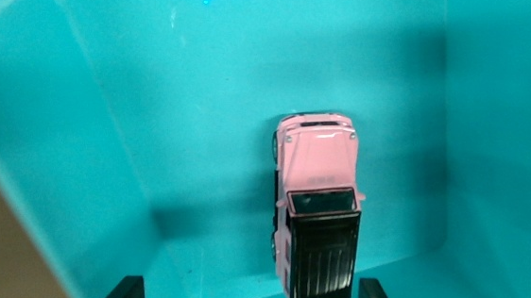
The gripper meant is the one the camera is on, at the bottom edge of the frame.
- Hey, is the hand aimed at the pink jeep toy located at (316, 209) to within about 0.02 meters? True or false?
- False
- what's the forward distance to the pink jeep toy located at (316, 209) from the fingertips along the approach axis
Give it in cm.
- Roughly 6.2 centimeters ahead of the tips.
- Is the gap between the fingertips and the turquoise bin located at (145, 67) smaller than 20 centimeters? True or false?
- True
